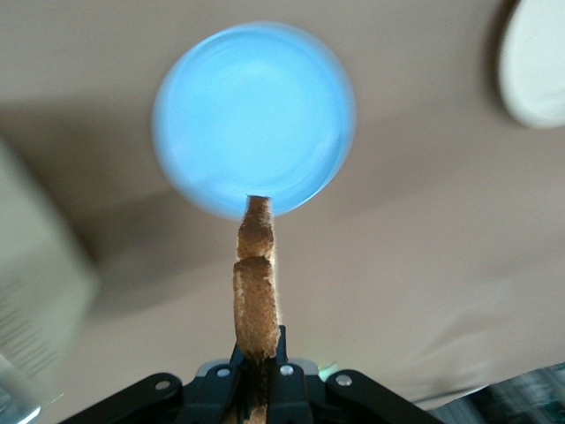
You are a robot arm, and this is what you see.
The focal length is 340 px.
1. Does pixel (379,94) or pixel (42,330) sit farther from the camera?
Pixel (379,94)
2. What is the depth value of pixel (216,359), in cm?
Approximately 53.3 cm
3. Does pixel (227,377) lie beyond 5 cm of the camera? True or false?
True
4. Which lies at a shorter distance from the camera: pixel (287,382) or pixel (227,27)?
Pixel (287,382)
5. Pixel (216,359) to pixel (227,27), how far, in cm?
Approximately 45.7 cm
